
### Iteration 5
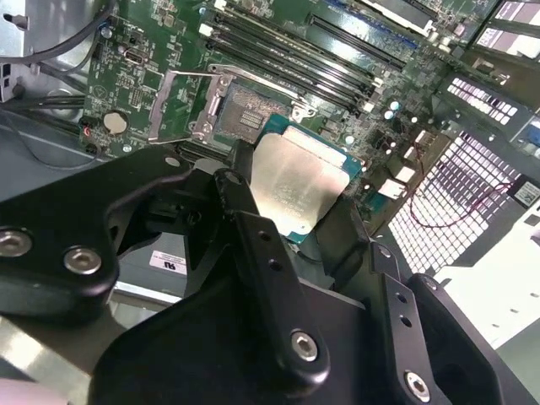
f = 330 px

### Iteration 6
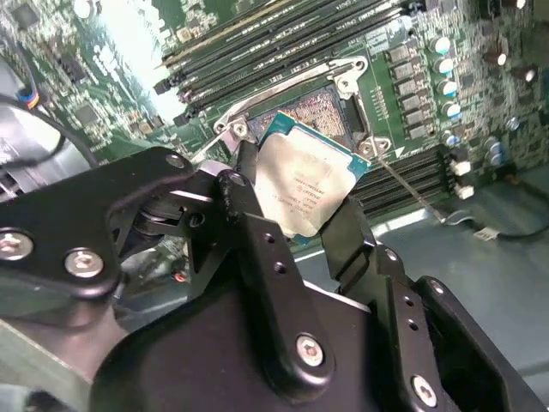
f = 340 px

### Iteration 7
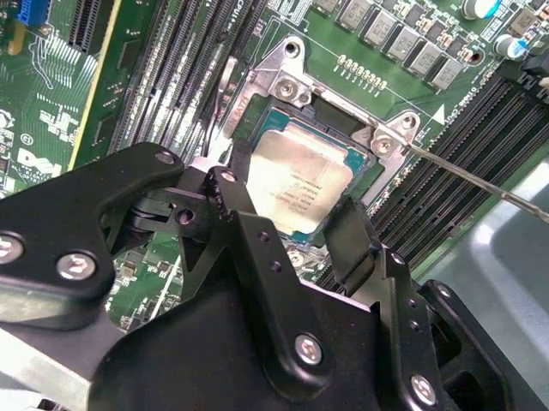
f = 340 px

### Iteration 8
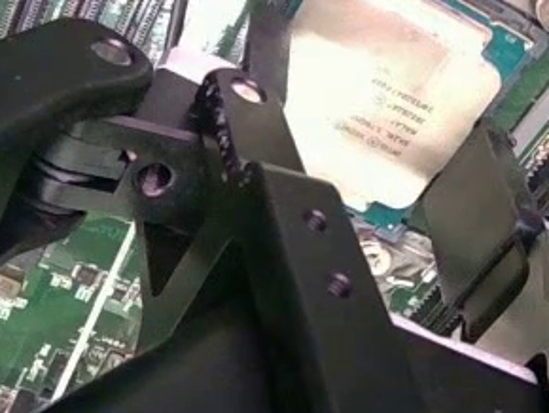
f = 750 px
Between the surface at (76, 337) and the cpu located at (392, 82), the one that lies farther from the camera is the surface at (76, 337).
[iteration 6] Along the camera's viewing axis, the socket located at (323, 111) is 215 mm out.
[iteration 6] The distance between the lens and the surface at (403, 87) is 204 mm.
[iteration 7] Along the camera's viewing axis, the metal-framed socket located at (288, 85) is 128 mm out.
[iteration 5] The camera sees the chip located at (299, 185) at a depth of 144 mm.
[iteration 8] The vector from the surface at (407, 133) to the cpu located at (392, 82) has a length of 12 mm.
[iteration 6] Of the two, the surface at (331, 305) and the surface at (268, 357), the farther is the surface at (331, 305).
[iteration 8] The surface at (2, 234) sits 98 mm from the camera.
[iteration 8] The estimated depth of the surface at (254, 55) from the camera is 126 mm.
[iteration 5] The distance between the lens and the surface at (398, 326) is 80 mm.
